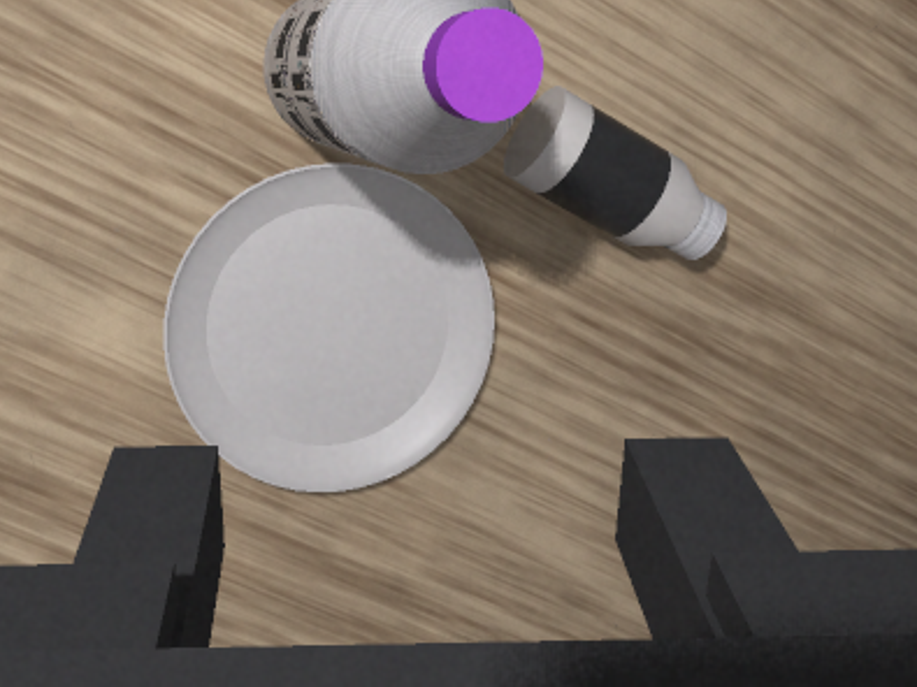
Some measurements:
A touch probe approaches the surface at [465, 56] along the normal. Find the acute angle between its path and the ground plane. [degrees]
90 degrees

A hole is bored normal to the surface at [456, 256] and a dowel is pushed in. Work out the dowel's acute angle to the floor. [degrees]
63 degrees

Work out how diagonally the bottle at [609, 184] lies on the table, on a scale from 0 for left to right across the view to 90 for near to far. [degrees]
30 degrees

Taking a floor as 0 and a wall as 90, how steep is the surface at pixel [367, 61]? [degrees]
62 degrees

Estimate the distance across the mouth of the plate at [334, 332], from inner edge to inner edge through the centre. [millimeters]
148 millimetres

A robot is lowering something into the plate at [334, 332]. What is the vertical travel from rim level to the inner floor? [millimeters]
10 millimetres

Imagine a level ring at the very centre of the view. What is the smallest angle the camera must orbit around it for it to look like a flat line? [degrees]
68 degrees

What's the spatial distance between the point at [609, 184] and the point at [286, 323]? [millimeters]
155 millimetres

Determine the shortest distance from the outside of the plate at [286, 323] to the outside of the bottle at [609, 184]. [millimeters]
29 millimetres

